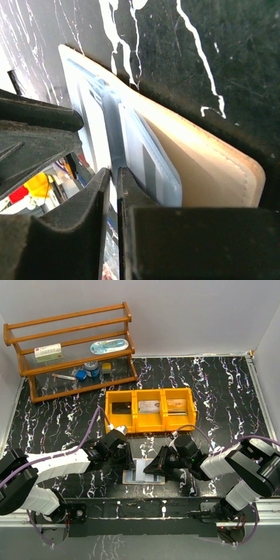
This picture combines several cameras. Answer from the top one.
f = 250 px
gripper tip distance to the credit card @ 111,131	0.025 m.
